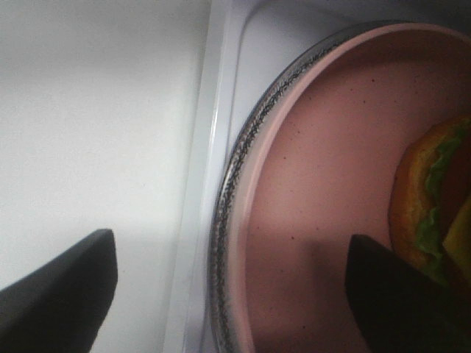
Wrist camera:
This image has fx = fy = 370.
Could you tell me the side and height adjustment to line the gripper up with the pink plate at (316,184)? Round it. Correction is 4 centimetres to the right and 0 centimetres up.
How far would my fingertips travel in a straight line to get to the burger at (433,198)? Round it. 10 centimetres away.
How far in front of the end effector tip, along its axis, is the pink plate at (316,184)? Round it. Something like 6 centimetres.
